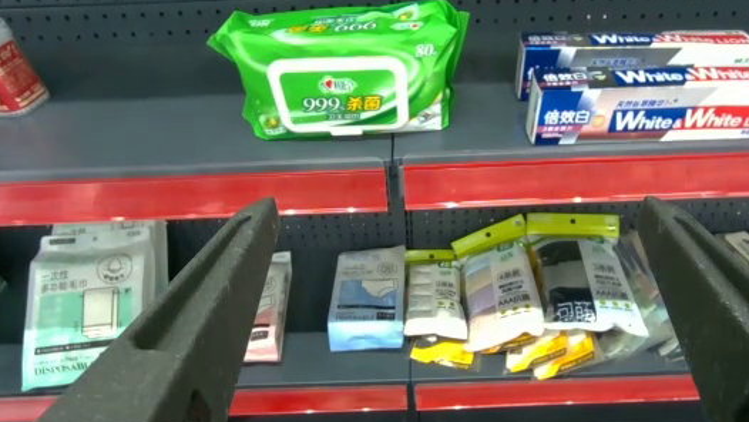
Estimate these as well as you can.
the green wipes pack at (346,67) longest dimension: 18.4 cm
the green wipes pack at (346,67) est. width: 10.9 cm
